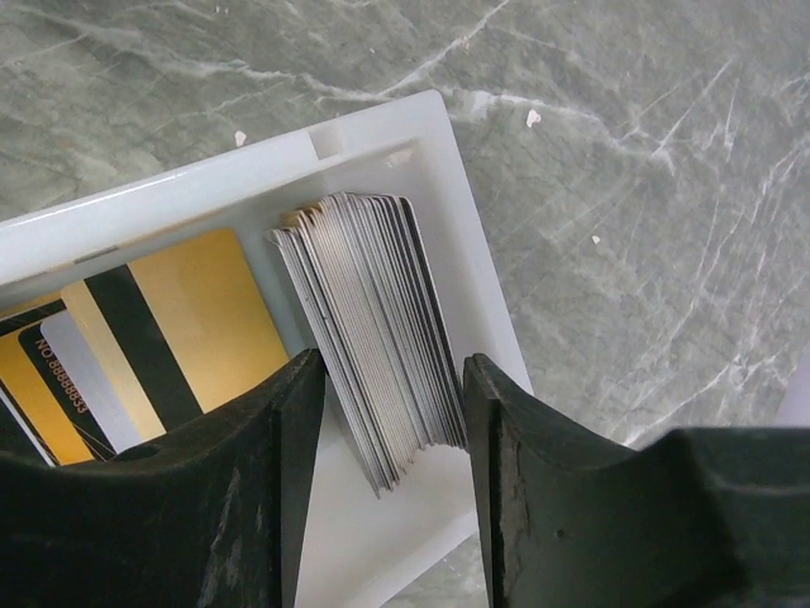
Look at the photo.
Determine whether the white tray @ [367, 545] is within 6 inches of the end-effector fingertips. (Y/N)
Y

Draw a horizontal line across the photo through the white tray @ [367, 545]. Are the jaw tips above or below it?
above

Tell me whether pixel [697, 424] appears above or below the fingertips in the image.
below

